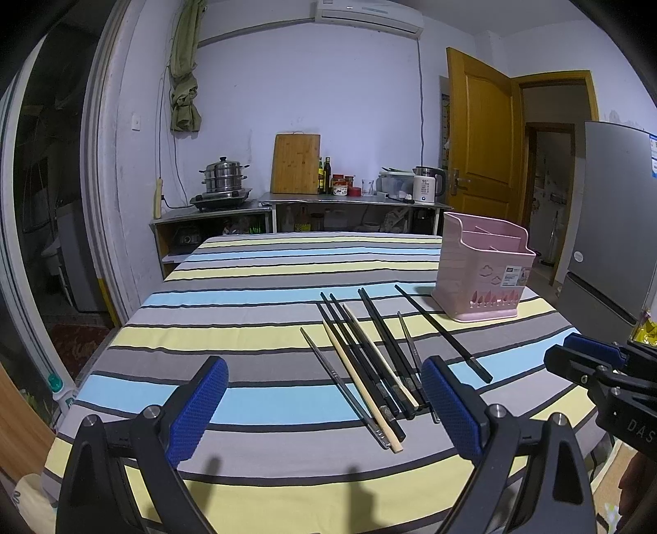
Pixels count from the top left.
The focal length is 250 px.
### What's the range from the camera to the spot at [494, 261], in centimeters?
28.6

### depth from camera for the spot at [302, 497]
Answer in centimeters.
13.1

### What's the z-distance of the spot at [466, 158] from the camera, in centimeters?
137.7

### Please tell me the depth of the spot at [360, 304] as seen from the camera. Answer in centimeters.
37.3

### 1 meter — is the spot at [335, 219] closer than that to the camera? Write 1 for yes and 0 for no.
0

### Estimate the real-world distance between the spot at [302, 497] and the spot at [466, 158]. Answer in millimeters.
1898

